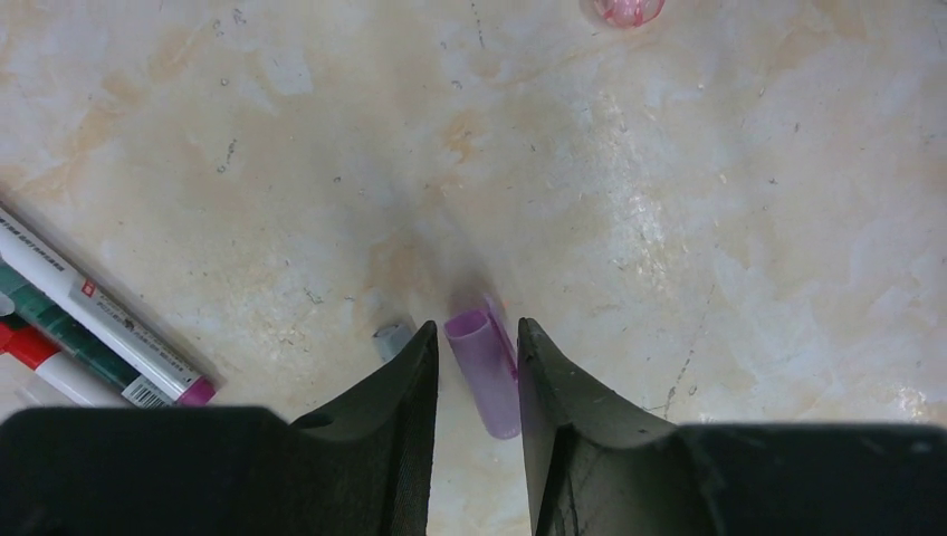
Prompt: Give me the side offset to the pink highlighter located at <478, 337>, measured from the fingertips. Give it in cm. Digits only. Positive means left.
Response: 0.1

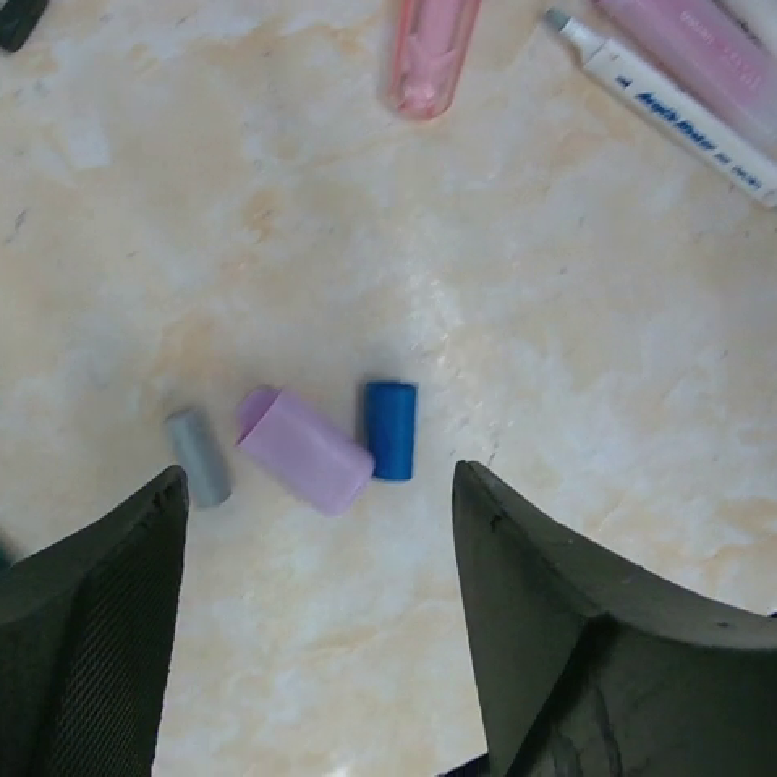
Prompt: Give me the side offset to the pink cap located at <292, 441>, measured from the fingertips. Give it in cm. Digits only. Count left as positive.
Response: 1.0

